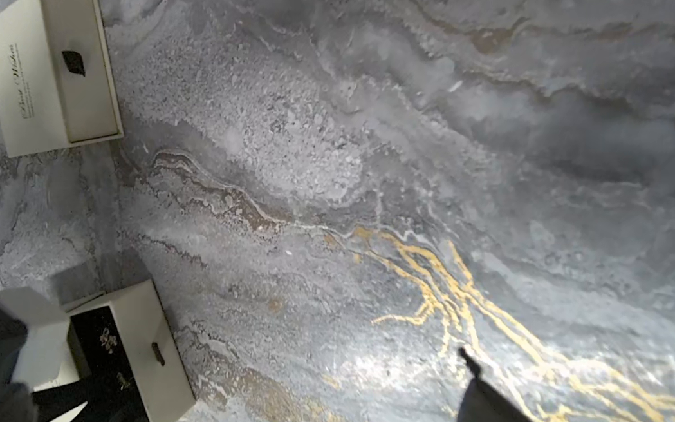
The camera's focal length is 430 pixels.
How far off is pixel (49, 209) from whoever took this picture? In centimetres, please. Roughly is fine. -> Close to 30 centimetres.
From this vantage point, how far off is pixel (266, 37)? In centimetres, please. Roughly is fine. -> Estimated at 17 centimetres.
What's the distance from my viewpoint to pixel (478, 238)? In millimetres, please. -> Estimated at 160 millimetres.
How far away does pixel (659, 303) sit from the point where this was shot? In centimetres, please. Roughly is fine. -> I'd say 14 centimetres.
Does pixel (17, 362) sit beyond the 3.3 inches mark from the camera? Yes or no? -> yes
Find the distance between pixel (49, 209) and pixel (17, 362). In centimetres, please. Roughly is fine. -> Somewhere around 16 centimetres.
